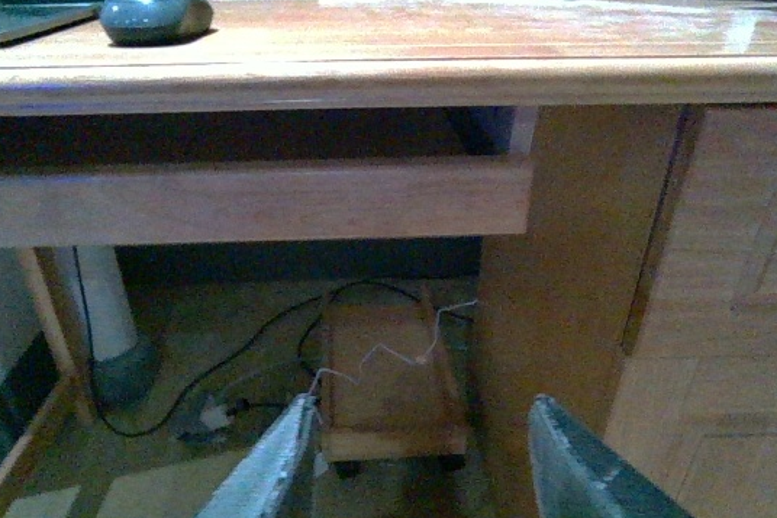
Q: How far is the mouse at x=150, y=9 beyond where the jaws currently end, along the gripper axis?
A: about 33cm
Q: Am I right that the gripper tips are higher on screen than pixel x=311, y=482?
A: yes
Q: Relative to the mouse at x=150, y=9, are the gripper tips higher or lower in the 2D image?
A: lower
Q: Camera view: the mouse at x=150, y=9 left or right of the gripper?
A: left
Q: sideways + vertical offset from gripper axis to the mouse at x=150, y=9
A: left: 15cm, up: 4cm
